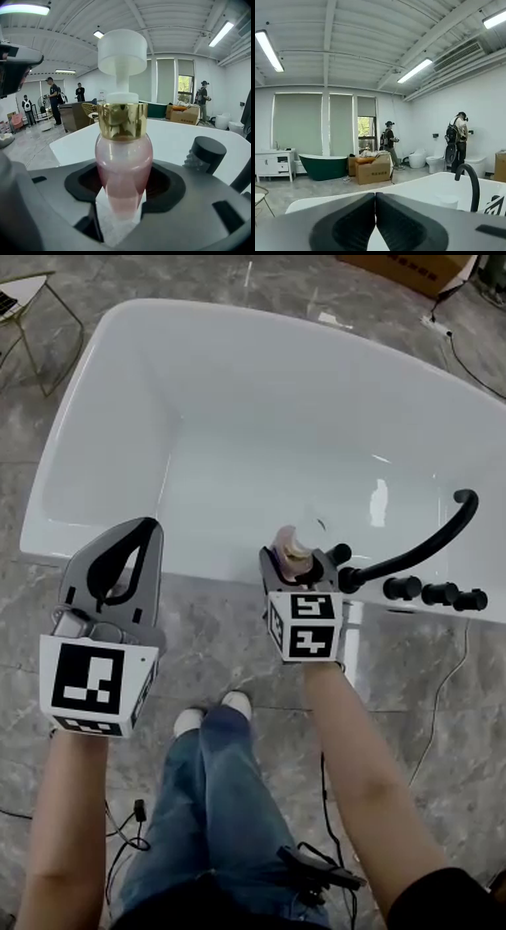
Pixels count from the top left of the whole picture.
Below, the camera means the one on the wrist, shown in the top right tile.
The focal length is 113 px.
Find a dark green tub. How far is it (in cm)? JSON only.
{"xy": [324, 166], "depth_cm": 254.0}
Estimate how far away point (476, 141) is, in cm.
214.5
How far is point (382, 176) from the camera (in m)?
2.440
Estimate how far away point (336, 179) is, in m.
2.695
